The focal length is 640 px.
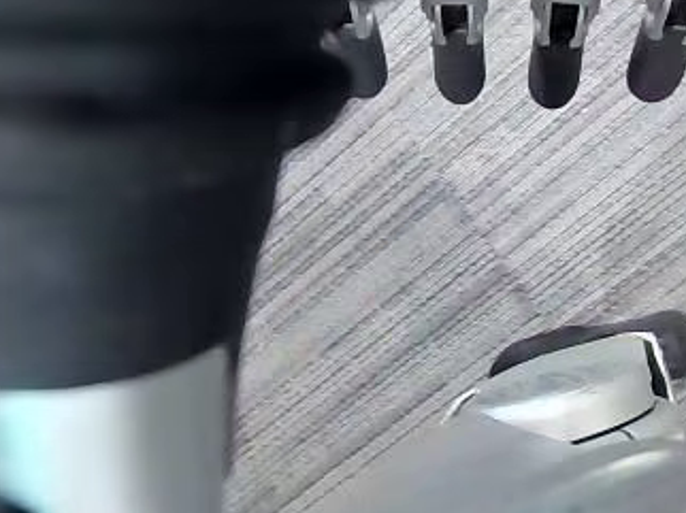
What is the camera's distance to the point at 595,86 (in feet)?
1.699

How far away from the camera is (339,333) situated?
0.635 meters

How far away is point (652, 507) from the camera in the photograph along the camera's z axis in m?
0.149

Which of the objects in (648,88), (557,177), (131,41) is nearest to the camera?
(131,41)

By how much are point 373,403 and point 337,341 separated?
6.8cm

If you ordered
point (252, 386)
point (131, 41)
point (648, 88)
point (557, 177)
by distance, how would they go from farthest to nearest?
1. point (252, 386)
2. point (557, 177)
3. point (648, 88)
4. point (131, 41)

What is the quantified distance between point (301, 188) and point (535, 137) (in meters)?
0.238

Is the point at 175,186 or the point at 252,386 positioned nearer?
the point at 175,186

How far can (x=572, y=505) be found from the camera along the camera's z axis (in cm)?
15.7

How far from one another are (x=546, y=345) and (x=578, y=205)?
12.5 cm

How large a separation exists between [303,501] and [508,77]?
0.447m

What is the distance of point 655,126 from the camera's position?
19.53 inches

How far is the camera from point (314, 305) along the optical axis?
0.647 meters

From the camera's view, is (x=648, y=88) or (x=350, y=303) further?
(x=350, y=303)

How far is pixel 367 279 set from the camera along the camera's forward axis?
0.620 metres

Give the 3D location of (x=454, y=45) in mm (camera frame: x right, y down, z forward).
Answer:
(29, -55, 163)

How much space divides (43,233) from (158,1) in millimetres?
21

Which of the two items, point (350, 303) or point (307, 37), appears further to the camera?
point (350, 303)

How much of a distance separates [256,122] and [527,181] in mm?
520

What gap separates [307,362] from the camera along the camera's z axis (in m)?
0.651

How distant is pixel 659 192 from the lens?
49.6 centimetres

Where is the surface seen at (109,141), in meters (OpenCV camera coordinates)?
(-0.017, -0.009, 0.053)

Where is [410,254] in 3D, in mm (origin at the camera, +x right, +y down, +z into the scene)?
(63, -2, 599)
